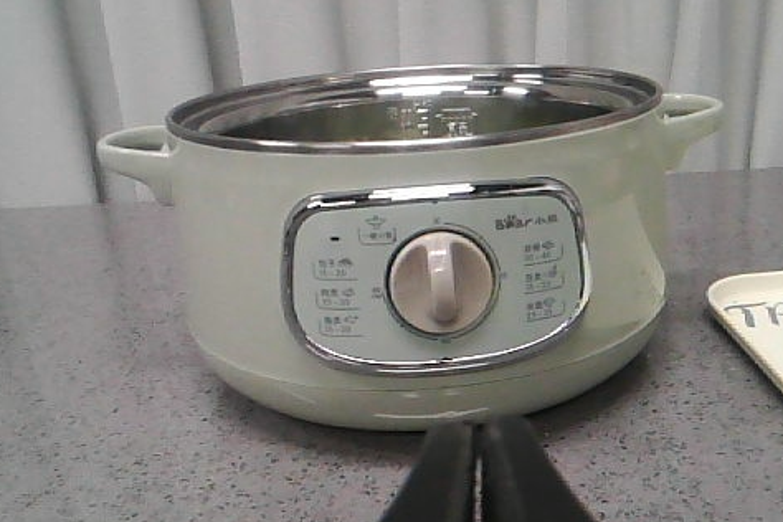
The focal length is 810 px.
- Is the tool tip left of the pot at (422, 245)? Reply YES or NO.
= NO
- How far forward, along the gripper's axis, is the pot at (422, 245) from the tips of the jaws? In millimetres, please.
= 176
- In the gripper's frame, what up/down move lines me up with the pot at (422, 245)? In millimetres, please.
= 28 down
